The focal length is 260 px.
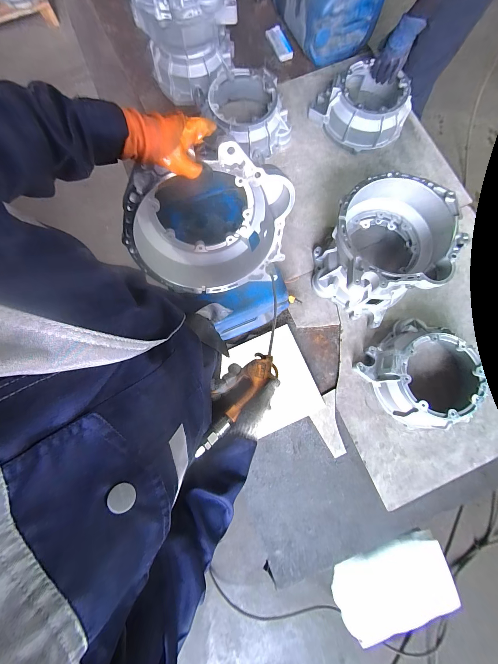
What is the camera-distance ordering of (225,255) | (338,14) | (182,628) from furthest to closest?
(338,14)
(225,255)
(182,628)

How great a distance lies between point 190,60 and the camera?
970 mm

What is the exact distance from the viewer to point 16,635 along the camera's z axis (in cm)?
10.9

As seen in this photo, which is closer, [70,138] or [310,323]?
[70,138]

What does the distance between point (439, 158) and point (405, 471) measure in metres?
1.13

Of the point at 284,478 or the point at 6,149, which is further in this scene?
the point at 284,478

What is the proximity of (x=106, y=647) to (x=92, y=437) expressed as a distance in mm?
118

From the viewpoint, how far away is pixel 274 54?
1.16 m

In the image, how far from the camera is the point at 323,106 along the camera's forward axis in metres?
1.01

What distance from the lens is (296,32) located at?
1074 millimetres

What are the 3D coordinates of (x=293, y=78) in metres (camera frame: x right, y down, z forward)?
(0.186, -1.060, 1.104)

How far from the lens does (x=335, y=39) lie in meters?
1.04

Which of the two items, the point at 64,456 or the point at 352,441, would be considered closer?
the point at 64,456

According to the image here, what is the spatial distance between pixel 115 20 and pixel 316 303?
1.58 meters

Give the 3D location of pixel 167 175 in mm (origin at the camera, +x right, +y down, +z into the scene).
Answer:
(-133, -257, 434)

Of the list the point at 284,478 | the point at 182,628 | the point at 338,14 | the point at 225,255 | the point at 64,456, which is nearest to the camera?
the point at 64,456

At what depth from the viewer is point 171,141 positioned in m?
0.37

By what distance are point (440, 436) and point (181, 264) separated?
943 mm

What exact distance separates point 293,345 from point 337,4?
3.961ft

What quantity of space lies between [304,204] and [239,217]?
1.246 ft

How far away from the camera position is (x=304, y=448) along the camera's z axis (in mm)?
833

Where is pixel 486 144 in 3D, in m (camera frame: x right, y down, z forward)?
(1.381, -1.089, 1.531)

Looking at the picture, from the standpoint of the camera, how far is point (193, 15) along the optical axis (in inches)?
33.54
